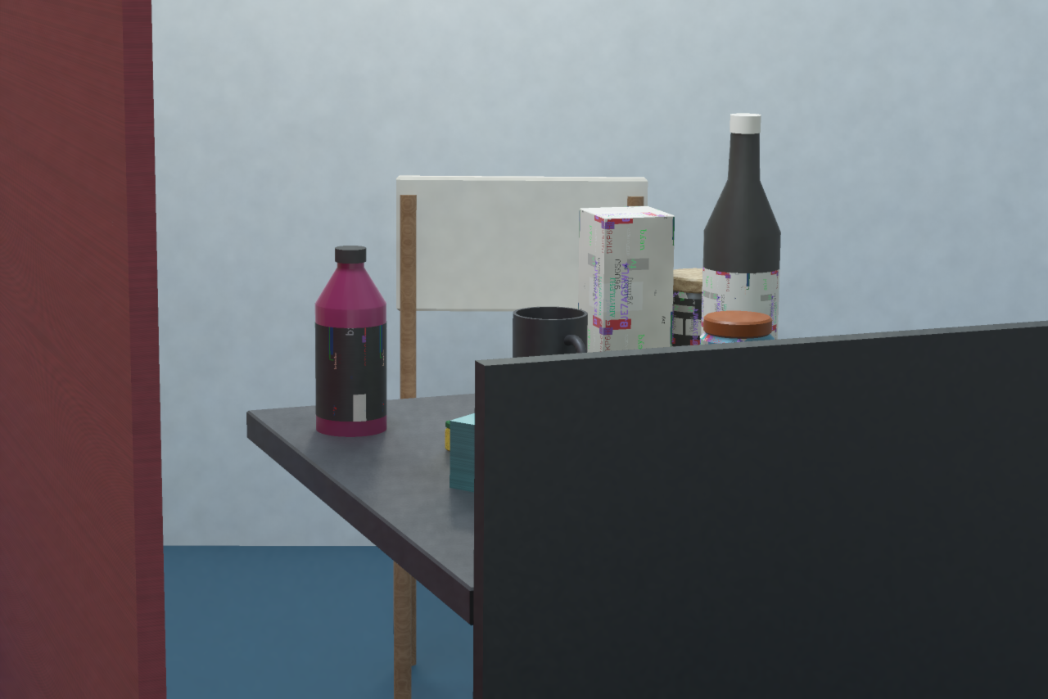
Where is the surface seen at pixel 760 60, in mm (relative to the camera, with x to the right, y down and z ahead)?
(466, -571, 4524)

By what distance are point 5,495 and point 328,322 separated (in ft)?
1.125

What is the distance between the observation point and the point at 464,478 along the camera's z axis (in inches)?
78.60

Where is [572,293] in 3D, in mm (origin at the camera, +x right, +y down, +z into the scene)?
(82, -94, 3861)

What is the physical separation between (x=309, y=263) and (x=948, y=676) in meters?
2.888

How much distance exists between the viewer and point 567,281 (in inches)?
151.83

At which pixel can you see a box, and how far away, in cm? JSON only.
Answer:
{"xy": [626, 277], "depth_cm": 228.4}

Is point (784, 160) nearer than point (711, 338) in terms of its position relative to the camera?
No

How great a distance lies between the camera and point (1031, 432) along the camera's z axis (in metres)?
1.815

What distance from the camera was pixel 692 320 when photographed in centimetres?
235.0

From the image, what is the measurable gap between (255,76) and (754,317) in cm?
259.1

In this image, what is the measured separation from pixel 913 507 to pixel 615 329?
1.857 feet

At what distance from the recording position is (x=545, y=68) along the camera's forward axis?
4516 millimetres

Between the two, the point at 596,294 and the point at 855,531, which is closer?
the point at 855,531

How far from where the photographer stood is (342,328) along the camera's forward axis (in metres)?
2.171

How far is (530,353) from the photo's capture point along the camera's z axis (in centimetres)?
222.0

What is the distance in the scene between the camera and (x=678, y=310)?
7.725 feet

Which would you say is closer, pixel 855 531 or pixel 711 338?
pixel 855 531
